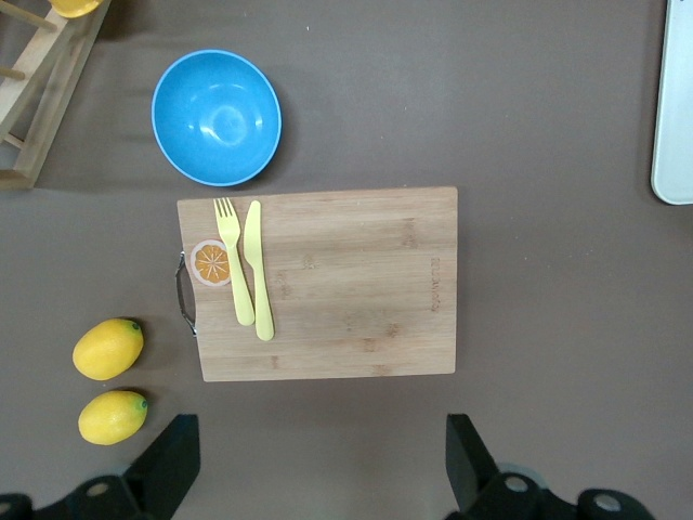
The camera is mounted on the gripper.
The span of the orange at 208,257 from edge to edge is 4.9 centimetres.
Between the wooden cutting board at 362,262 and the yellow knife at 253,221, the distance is 13.7 centimetres.
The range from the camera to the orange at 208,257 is 50.5 centimetres.
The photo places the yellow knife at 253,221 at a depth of 49.5 centimetres.
